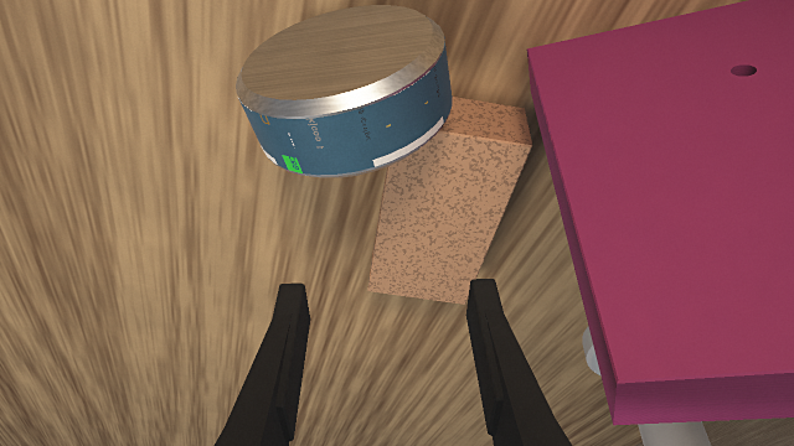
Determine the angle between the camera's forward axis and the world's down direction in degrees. 45
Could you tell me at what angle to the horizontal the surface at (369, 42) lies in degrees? 90
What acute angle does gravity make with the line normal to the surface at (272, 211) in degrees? 0
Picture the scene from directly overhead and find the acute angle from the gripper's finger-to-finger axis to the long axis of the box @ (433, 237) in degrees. 82
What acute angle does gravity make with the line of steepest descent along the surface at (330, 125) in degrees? 88
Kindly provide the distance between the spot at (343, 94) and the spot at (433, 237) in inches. 5.2
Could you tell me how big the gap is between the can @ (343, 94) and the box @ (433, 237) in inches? 0.4
